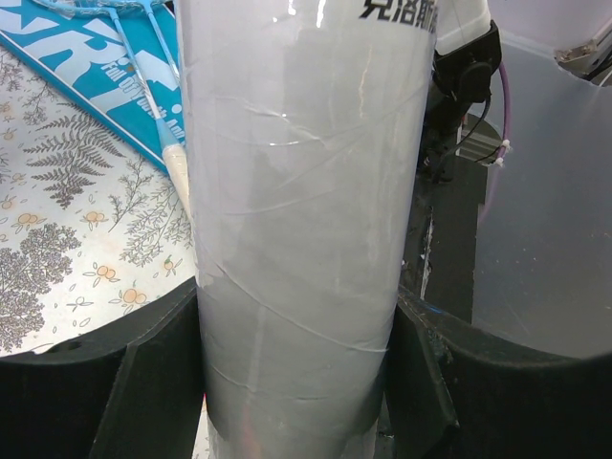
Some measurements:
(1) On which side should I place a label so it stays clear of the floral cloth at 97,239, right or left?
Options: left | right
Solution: right
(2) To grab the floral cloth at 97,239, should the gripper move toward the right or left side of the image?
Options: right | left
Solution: left
